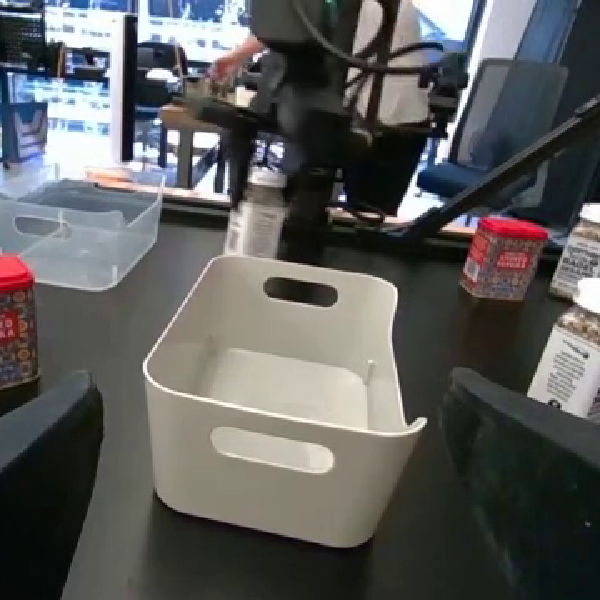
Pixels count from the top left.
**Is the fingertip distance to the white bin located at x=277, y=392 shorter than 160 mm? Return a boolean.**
false

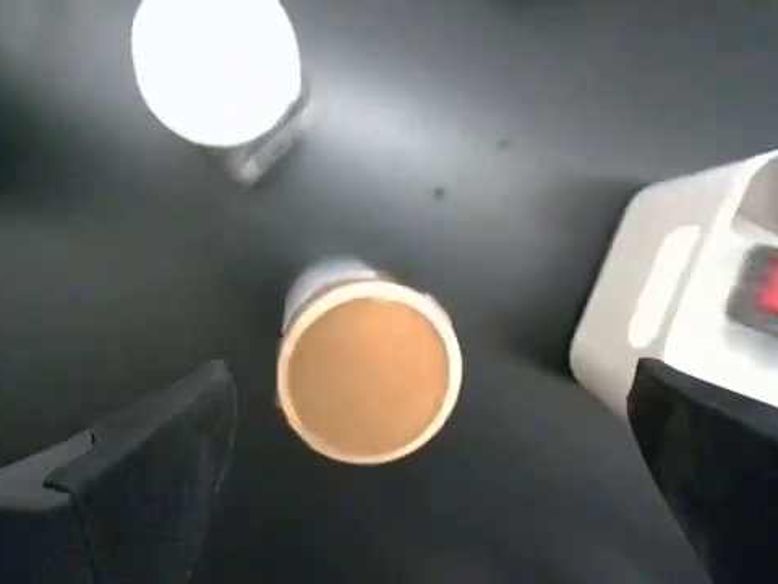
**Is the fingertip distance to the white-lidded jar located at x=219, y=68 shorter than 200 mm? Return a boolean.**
true

